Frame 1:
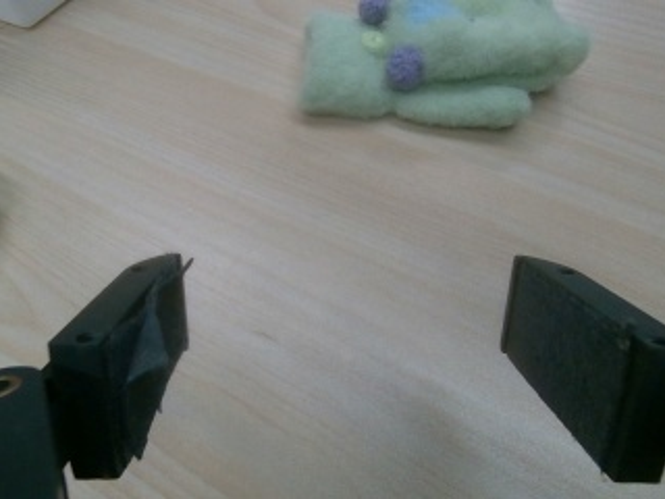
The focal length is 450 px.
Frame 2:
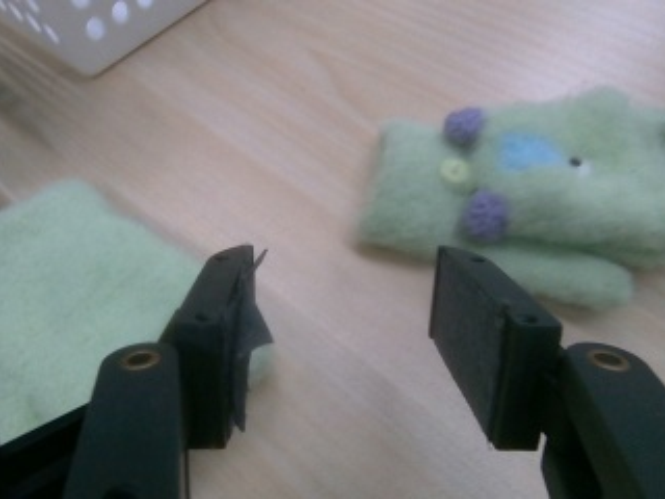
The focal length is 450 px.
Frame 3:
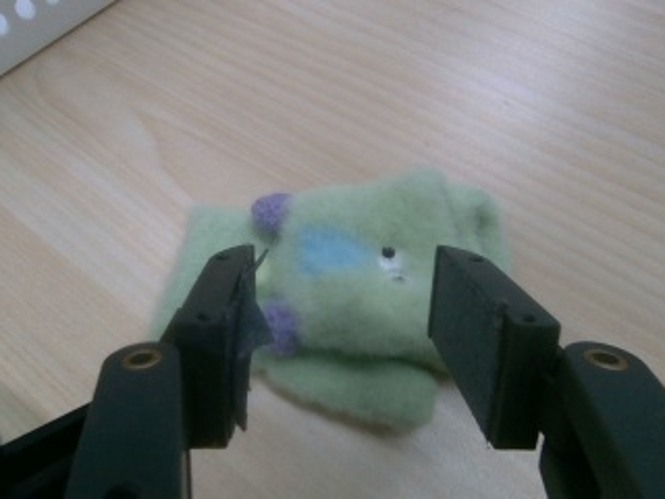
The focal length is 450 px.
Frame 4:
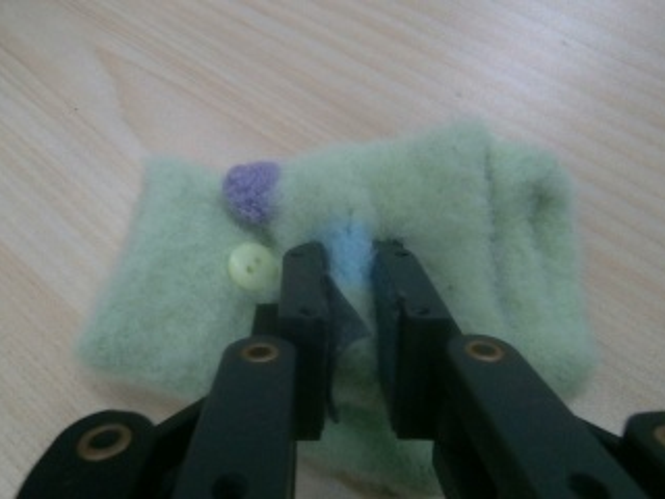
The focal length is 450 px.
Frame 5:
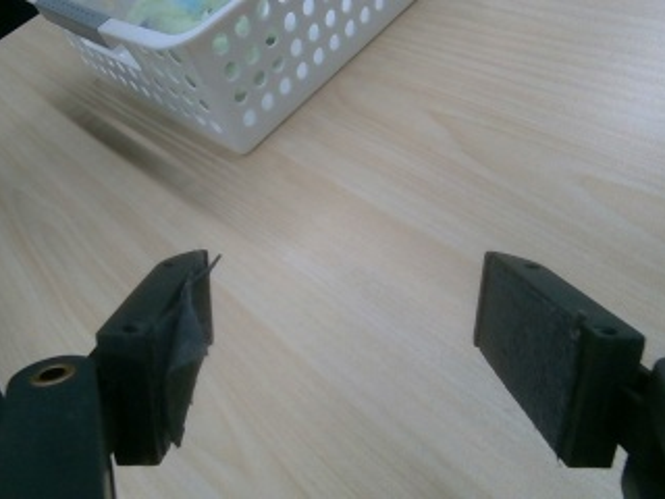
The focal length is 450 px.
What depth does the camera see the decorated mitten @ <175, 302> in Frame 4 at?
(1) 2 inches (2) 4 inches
2

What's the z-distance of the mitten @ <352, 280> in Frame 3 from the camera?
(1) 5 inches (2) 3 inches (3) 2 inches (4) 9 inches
1

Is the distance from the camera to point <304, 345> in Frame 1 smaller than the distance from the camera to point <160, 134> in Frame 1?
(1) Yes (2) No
1

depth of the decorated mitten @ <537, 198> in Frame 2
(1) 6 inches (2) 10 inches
1

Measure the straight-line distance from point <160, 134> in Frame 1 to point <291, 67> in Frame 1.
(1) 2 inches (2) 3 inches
2

